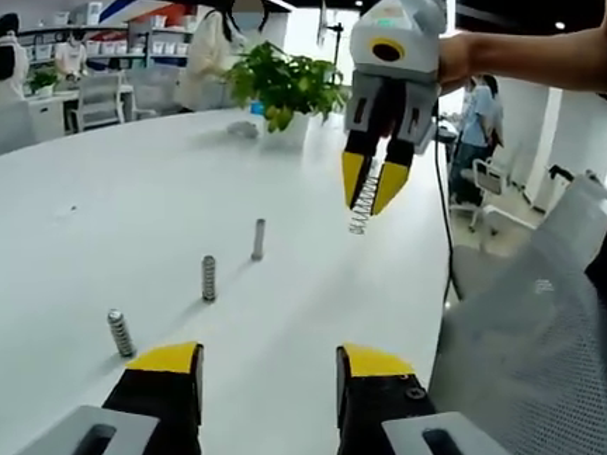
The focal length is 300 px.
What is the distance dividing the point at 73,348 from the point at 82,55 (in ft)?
15.231

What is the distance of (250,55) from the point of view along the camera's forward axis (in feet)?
2.640

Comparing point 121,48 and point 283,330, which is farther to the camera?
point 121,48

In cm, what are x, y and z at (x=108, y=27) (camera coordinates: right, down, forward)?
(-346.2, -364.1, 360.6)

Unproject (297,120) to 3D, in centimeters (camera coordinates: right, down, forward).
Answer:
(-1.6, -32.3, 85.3)

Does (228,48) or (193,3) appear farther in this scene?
(193,3)

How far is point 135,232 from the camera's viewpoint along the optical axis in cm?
39.5

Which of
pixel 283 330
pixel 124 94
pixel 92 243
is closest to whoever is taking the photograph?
pixel 283 330

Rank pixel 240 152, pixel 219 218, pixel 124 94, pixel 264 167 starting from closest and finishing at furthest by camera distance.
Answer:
pixel 219 218 < pixel 264 167 < pixel 240 152 < pixel 124 94

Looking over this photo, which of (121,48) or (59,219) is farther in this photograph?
(121,48)

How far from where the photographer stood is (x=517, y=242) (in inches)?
96.64

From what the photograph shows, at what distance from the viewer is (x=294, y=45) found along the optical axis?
5.165 meters

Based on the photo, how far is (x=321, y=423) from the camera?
0.690ft

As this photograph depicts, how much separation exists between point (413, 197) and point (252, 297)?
539mm

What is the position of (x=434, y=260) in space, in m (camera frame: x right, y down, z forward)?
(0.223, 0.057, 0.468)

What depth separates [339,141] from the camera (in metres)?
1.170

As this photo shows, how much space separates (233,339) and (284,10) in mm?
6497

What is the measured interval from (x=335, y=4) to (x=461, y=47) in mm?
6268

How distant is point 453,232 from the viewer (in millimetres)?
2465

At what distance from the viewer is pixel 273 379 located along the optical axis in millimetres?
243

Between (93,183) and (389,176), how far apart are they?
582mm

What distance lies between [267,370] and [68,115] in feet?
10.550

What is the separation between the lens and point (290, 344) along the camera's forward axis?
0.929 feet
